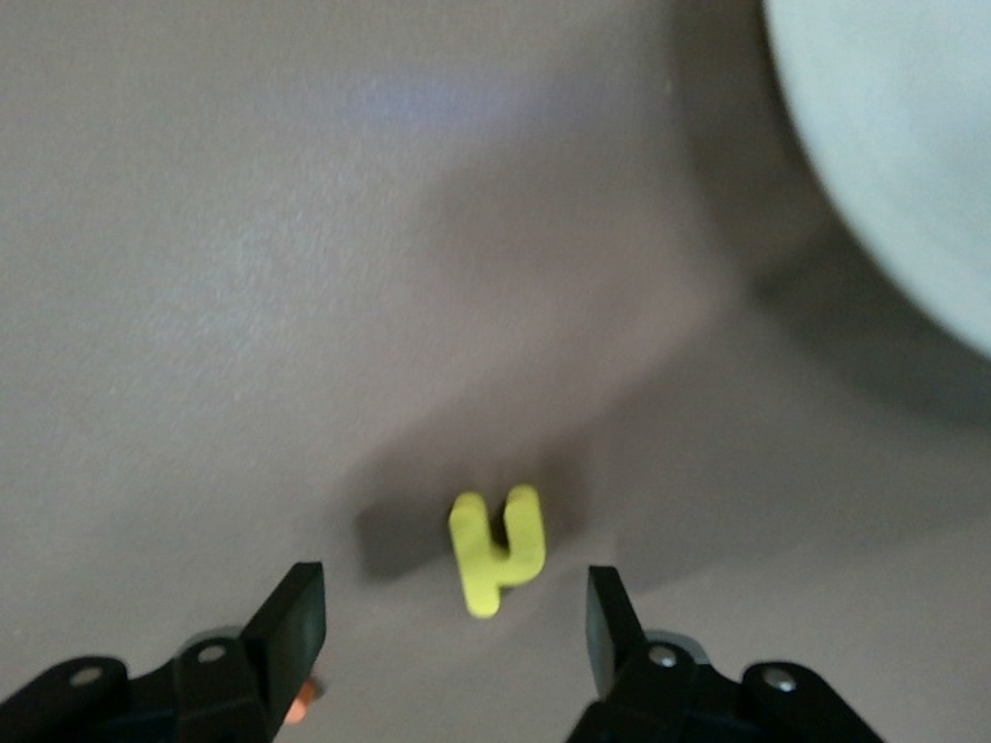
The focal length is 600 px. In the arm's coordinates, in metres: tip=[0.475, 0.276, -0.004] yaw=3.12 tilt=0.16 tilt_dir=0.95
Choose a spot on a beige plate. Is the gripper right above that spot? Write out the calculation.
Beige plate: at (898, 140)
Where the gripper would land: (459, 591)
Offset right in the picture ≈ 0.097 m
Offset up in the picture ≈ 0.114 m
Picture right, in the arm's axes = (cos(yaw), sin(yaw)) = (cos(3.12), sin(3.12)) = (-1.000, 0.022)
Picture up, in the arm's axes = (-sin(yaw), cos(yaw)) = (-0.022, -1.000)
Move = offset right × picture right + offset up × picture up = 0.097 × (-1.000, 0.022) + 0.114 × (-0.022, -1.000) = (-0.100, -0.112) m
Target = tip + move = (0.475, 0.276) + (-0.100, -0.112) = (0.375, 0.164) m
Length of the move = √((-0.100)² + (-0.112)²) = 0.150 m
Lined up (within 0.02 m)? 0.150 ≥ 0.02, so no
